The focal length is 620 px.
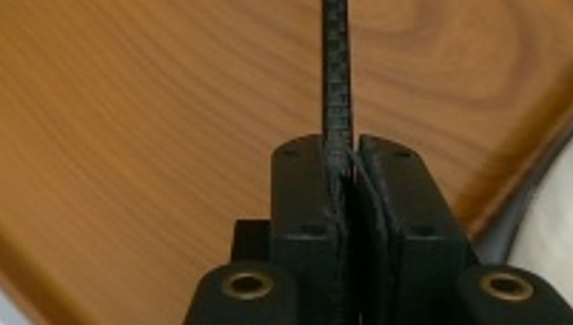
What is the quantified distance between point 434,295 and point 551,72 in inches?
4.57

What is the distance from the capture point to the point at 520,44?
173 mm

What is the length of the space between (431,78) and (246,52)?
2.00 inches

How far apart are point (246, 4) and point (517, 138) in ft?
0.271

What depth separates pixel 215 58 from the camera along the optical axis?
169 mm

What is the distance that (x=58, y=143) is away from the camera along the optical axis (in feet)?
0.524

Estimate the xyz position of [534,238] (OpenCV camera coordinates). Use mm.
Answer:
(52, 16, 130)

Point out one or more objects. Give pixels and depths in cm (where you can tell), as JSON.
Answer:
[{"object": "tray", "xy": [112, 38], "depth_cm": 17.1}, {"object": "stick", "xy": [334, 7]}]

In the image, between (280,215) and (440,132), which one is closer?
(280,215)

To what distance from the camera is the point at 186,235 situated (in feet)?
0.501

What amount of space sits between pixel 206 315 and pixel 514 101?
127 mm

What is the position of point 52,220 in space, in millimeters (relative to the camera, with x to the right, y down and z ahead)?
(-58, 14, 153)

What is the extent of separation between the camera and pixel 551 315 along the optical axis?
0.217 ft

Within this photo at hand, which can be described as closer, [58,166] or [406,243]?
[406,243]

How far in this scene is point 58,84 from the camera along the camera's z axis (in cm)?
16.5

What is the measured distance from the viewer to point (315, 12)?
0.174 meters

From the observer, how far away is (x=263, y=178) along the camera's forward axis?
15.8cm

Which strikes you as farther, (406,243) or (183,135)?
(183,135)
